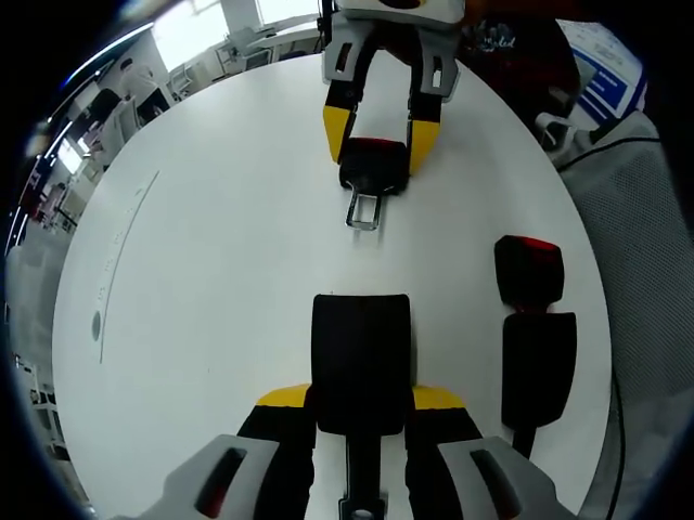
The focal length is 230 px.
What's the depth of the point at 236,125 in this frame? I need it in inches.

9.3 in

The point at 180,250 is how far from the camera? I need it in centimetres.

16.8 cm

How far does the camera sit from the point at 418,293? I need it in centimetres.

14.5 cm

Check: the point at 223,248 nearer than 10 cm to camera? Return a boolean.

False

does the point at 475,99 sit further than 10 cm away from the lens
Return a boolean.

True

